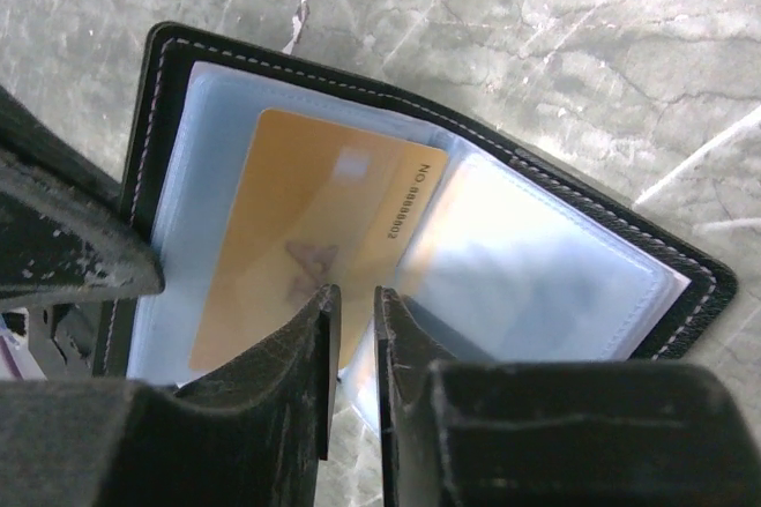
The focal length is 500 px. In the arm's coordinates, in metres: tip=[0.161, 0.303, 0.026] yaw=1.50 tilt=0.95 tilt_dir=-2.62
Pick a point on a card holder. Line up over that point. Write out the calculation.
Card holder: pixel (562, 282)
Going straight down, the gripper lands at: (360, 298)
Gap right in the image ≈ 0.056 m
Gap up in the image ≈ 0.011 m
Image right, in the arm's axes = (cos(yaw), sin(yaw)) = (cos(1.50), sin(1.50)) = (0.071, 0.997)
Image up, in the arm's axes = (-sin(yaw), cos(yaw)) = (-0.997, 0.071)
Move = gap right × image right + gap up × image up = 0.056 × (0.071, 0.997) + 0.011 × (-0.997, 0.071) = (-0.007, 0.057) m
New position = tip + move = (0.161, 0.303) + (-0.007, 0.057) = (0.154, 0.360) m
Distance to move = √((-0.007)² + 0.057²) = 0.057 m
Lined up already (within 0.02 m)? 0.057 ≥ 0.02, so no
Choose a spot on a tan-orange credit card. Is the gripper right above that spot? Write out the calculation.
Tan-orange credit card: pixel (337, 184)
Going straight down, the gripper lands at: (360, 298)
Gap right in the image ≈ 0.008 m (measured in the arm's xy plane; from this camera angle, the point appears left of the landing spot)
Gap up in the image ≈ 0.035 m
Image right, in the arm's axes = (cos(yaw), sin(yaw)) = (cos(1.50), sin(1.50)) = (0.071, 0.997)
Image up, in the arm's axes = (-sin(yaw), cos(yaw)) = (-0.997, 0.071)
Move = gap right × image right + gap up × image up = 0.008 × (0.071, 0.997) + 0.035 × (-0.997, 0.071) = (-0.034, 0.010) m
New position = tip + move = (0.161, 0.303) + (-0.034, 0.010) = (0.127, 0.313) m
Distance to move = √((-0.034)² + 0.010²) = 0.035 m
Lined up (within 0.02 m)? 0.035 ≥ 0.02, so no
